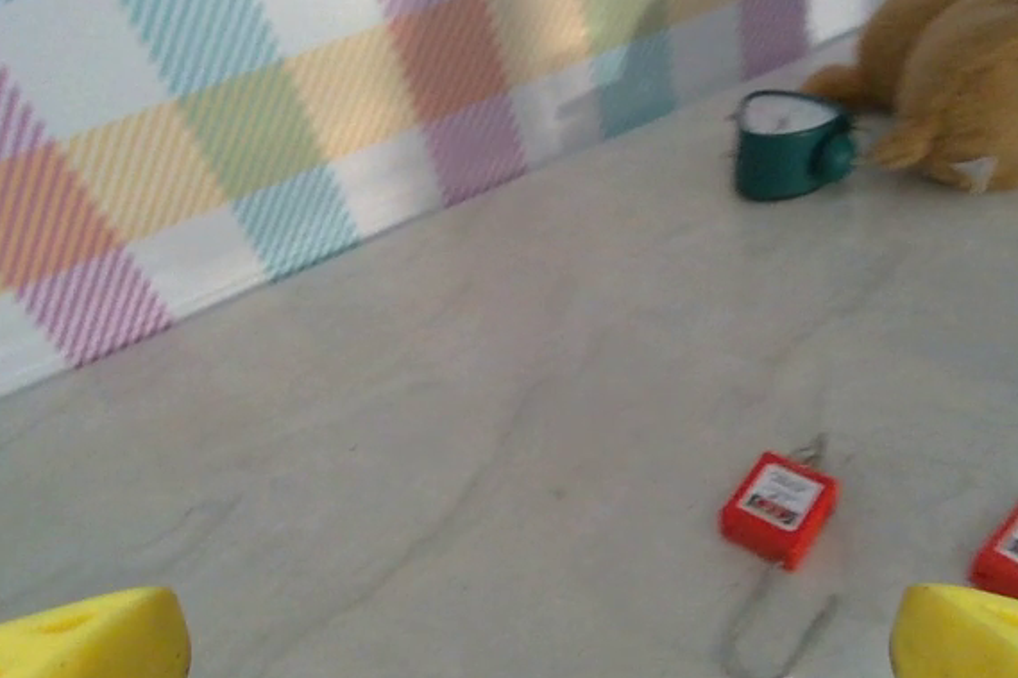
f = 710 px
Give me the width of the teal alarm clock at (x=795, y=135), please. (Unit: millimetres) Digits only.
85
